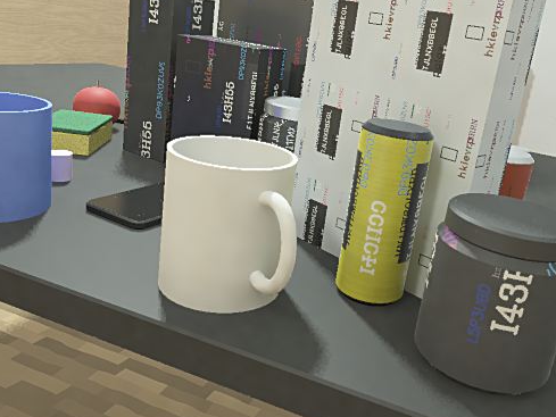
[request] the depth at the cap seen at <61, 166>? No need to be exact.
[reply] 59 cm
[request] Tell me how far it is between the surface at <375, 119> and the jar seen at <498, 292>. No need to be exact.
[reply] 16 cm
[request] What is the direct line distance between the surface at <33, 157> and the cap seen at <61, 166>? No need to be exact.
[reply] 11 cm
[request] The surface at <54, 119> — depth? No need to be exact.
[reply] 71 cm
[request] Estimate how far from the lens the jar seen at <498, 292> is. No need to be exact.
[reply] 30 cm
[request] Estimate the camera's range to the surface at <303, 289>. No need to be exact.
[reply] 43 cm
